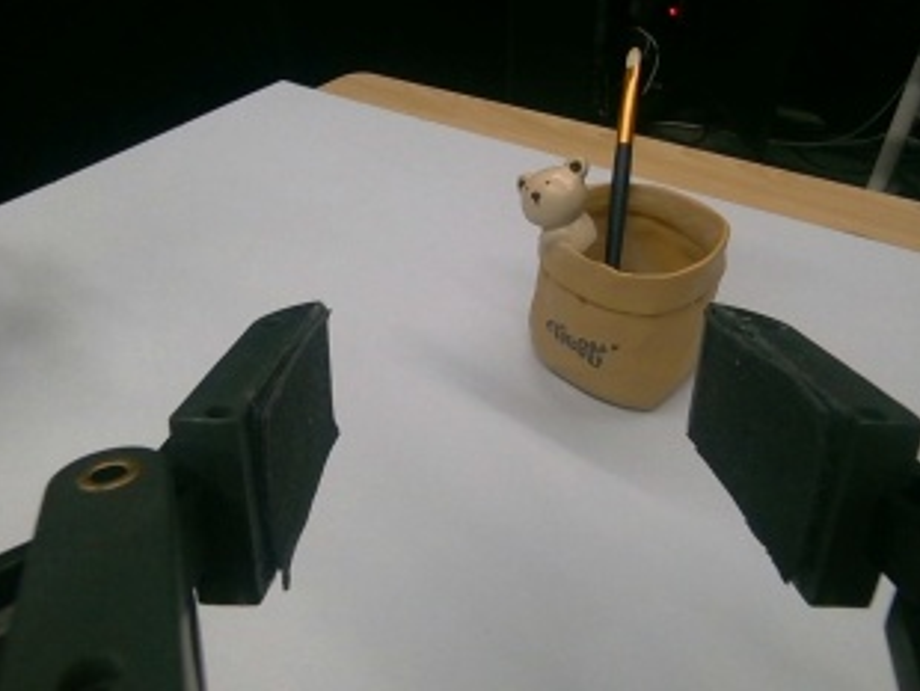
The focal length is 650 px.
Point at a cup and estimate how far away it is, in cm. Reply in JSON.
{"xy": [612, 315], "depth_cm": 26.1}
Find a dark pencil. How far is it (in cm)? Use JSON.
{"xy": [621, 164], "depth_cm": 28.8}
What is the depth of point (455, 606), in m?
0.24
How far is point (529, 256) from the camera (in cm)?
39.5
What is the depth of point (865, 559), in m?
0.07
